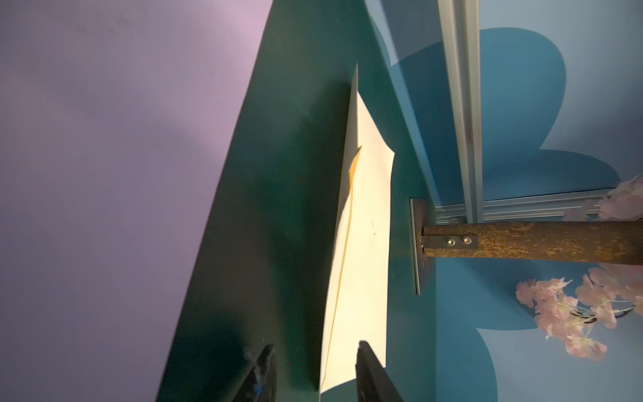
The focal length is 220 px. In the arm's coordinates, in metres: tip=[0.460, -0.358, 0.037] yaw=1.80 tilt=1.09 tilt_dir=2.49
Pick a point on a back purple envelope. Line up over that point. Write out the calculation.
Back purple envelope: pixel (104, 139)
Going straight down, the gripper lands at: (275, 335)
Gap right in the picture ≈ -0.069 m
Gap up in the picture ≈ 0.066 m
Picture right, in the arm's axes = (cos(yaw), sin(yaw)) = (cos(1.80), sin(1.80)) = (-0.227, 0.974)
Picture up, in the arm's axes = (-sin(yaw), cos(yaw)) = (-0.974, -0.227)
Move = gap right × picture right + gap up × picture up = -0.069 × (-0.227, 0.974) + 0.066 × (-0.974, -0.227) = (-0.049, -0.082) m
Target = tip + move = (0.460, -0.358) + (-0.049, -0.082) = (0.411, -0.440) m
Distance to move = √((-0.049)² + (-0.082)²) = 0.096 m
Lined up already (within 0.02 m)? 0.096 ≥ 0.02, so no
